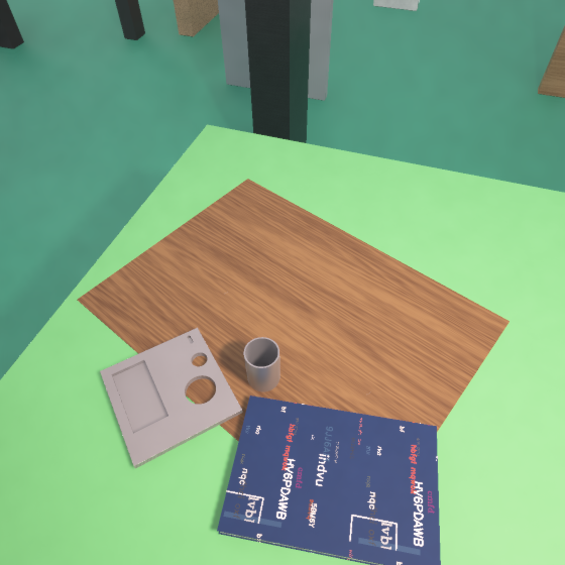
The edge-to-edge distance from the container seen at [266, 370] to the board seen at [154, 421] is 3 cm.
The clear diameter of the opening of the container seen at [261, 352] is 4 cm.
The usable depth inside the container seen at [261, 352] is 6 cm.
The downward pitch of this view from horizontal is 50°.
